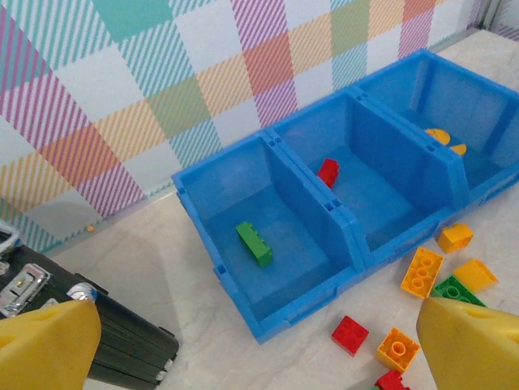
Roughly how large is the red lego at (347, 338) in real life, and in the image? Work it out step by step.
Actual size: about 3.2 cm
Opposite edges: (341, 346), (358, 324)
Size in pixels = sqrt((358 - 341)^2 + (346 - 324)^2) = 28 px
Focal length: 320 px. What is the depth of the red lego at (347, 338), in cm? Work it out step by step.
Distance from the camera = focal length * actual size / size in pixels = 320 * 3.2 / 28 = 36.6 cm
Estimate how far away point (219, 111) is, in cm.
57.1
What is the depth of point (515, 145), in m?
0.44
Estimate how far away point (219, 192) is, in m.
0.50
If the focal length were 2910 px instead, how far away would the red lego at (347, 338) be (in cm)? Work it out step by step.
Distance from the camera = focal length * actual size / size in pixels = 2910 * 3.2 / 28 = 332.6 cm
